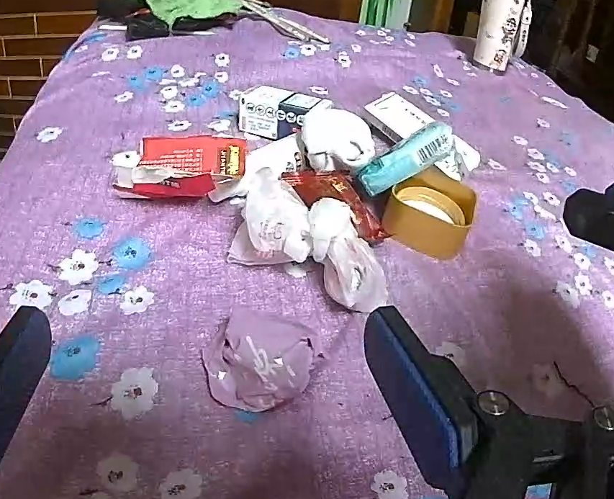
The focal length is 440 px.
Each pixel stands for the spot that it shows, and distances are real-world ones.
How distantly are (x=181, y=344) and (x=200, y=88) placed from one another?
315 mm

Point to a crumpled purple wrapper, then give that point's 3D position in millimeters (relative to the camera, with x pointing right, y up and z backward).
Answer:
(257, 365), at (-22, -55, -204)

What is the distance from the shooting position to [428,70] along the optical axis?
2.063ft

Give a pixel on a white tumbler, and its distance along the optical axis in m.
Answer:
(502, 21), 0.673 m

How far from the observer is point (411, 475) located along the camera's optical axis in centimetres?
18.3

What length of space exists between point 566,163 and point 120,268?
52.0 cm

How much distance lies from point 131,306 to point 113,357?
34 mm

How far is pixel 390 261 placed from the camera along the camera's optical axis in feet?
0.94

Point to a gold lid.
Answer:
(431,208)

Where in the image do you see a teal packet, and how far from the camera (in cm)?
(405, 156), 30.0 cm

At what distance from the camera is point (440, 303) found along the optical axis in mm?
269

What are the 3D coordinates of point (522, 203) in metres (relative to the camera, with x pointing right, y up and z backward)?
(0.203, 0.035, -0.378)

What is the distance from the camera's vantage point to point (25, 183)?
0.879ft

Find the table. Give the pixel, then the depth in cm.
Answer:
(534, 113), 59.8 cm

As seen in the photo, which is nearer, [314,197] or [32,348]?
[32,348]

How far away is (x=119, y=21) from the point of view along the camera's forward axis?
57.1cm

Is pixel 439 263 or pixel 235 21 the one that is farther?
pixel 235 21

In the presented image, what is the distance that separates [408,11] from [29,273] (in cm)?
120.4

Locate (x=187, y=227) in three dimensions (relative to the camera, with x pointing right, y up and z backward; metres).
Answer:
(-0.076, 0.014, -0.276)

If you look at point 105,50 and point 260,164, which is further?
point 105,50

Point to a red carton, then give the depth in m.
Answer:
(191,162), 0.290 m

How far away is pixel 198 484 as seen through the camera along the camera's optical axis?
0.530 feet

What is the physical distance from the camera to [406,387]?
0.314 ft
